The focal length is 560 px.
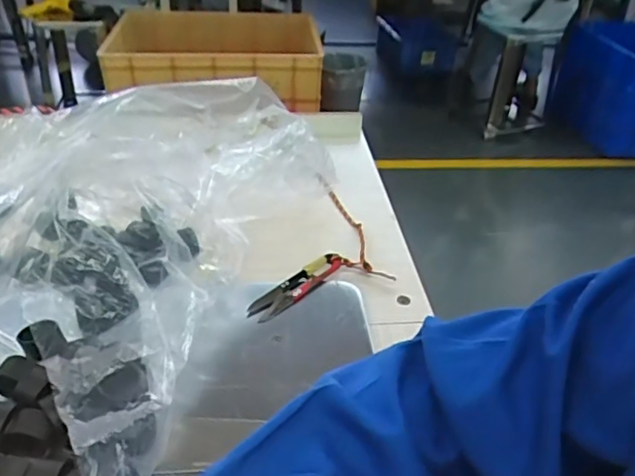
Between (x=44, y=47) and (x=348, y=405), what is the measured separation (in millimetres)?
2612

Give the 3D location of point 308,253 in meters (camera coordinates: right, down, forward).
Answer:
(-0.009, 0.015, 0.558)

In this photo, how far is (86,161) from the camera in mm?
475

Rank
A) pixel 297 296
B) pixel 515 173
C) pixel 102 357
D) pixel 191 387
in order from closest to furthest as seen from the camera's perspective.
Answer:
pixel 102 357 < pixel 191 387 < pixel 297 296 < pixel 515 173

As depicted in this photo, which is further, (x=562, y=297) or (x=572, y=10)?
(x=572, y=10)

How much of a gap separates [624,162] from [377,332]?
254.1 centimetres

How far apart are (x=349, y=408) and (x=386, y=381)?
0.099ft

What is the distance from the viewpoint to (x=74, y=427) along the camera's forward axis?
0.321 m

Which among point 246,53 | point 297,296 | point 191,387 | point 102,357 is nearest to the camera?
point 102,357

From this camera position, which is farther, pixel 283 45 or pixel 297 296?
pixel 283 45

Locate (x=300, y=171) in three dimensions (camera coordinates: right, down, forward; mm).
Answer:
(-18, -71, 599)

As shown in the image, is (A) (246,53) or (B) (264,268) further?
(A) (246,53)

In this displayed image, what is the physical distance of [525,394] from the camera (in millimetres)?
284

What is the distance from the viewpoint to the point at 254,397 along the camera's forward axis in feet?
1.300

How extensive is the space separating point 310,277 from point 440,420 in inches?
8.43

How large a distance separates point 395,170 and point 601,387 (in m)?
2.103

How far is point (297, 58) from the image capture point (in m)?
2.147

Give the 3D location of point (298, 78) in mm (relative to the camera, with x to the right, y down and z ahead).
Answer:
(-74, -623, 2172)

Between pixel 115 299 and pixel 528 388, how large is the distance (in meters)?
0.286

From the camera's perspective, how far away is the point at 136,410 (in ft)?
1.127

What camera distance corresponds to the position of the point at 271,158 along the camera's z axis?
571 mm

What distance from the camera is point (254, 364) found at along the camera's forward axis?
0.424 m

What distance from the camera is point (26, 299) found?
1.502 feet
